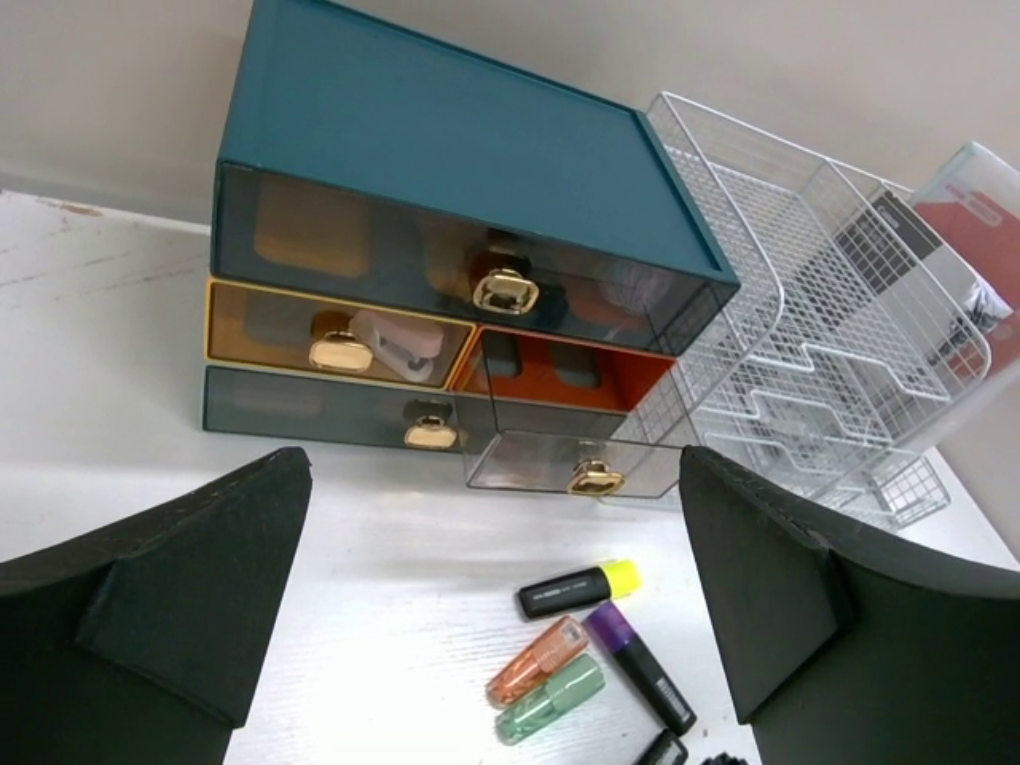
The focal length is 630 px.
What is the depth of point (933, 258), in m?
0.607
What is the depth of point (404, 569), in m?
0.451
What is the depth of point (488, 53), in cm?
55.1
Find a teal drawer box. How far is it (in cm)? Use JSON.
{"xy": [405, 171], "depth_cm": 35.1}
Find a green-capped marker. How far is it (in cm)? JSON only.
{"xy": [579, 681], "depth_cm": 43.5}
